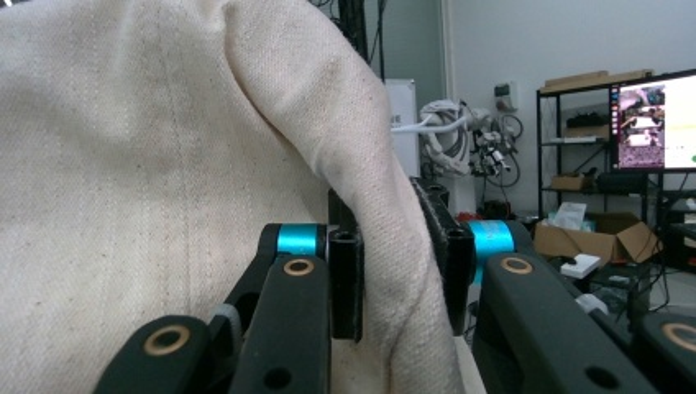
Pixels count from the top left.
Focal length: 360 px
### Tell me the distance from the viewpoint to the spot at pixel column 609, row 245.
2.16 meters

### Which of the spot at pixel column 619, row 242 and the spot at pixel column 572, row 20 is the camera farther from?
The spot at pixel column 572, row 20

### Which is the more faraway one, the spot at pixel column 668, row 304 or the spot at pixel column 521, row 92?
The spot at pixel column 521, row 92

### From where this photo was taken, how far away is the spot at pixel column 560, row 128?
3.03 meters

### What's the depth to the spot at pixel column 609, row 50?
2.62 meters

